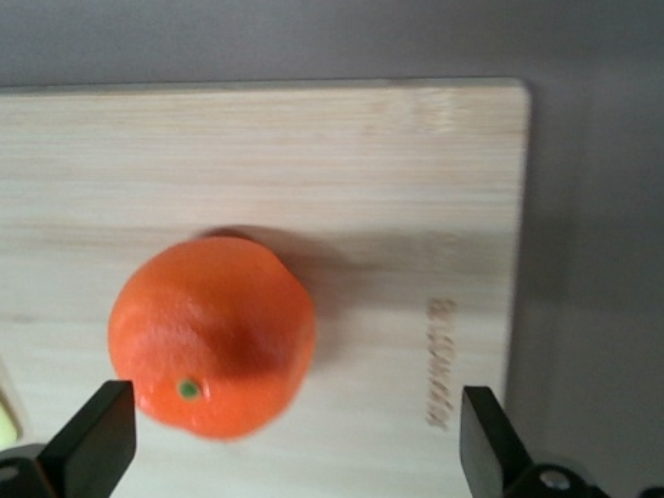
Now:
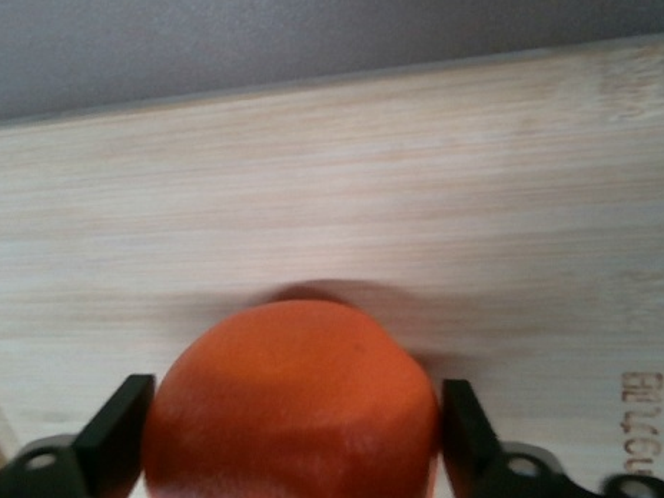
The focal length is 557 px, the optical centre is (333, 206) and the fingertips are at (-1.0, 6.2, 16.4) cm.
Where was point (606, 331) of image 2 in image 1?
[418, 270]
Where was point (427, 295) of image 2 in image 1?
[304, 238]
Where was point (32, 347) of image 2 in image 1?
[9, 262]
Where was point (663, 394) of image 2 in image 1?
[454, 315]
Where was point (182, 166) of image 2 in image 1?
[136, 135]
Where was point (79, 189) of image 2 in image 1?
[57, 145]
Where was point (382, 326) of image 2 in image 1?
[276, 256]
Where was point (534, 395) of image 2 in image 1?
[373, 312]
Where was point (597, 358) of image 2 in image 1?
[412, 288]
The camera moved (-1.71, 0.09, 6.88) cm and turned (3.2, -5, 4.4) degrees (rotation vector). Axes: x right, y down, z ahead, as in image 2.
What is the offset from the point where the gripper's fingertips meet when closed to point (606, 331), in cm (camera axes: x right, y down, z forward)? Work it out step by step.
Same point in image 1: (418, 270)
Lens distortion: small
With the camera's turn undone = (418, 270) rotated by (-3.2, 5, -4.4) degrees = (475, 294)
Parallax in x = 475 - 606 = -131 px
Pixels from centre = 475 - 333 = 142 px
Depth = (focal length * move right - pixels from centre * move ahead) / parallax = (557 * (-1.71) - 142 * 6.88) / (-131) = (-952.47 - 976.96) / (-131) = -1929.43 / (-131) = 14.7 cm
Right of the camera = (x - centre x) * depth / focal length = (606 - 333) * 14.7 / 557 = 7.2 cm
Down from the camera = (y - centre y) * depth / focal length = (331 - 206) * 14.7 / 557 = 3.3 cm
From the fingertips = (right, down, depth) - fingertips = (7.2, 3.3, 14.7) - (-1.0, 6.2, 16.4) = (8.2, -2.9, -1.7) cm
Between the fingers? no
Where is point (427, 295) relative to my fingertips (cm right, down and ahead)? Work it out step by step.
Same point in image 1: (304, 238)
Lens distortion: small
With the camera's turn undone = (304, 238) rotated by (-3.2, 5, -4.4) degrees = (356, 270)
Parallax in x = 356 - 427 = -71 px
Pixels from centre = 356 - 333 = 23 px
Depth = (focal length * move right - pixels from centre * move ahead) / parallax = (557 * (-1.71) - 23 * 6.88) / (-71) = (-952.47 - 158.24) / (-71) = -1110.71 / (-71) = 15.6 cm
Right of the camera = (x - centre x) * depth / focal length = (427 - 333) * 15.6 / 557 = 2.6 cm
Down from the camera = (y - centre y) * depth / focal length = (295 - 206) * 15.6 / 557 = 2.5 cm
From the fingertips = (right, down, depth) - fingertips = (2.6, 2.5, 15.6) - (-1.0, 6.2, 16.4) = (3.6, -3.7, -0.8) cm
Between the fingers? no
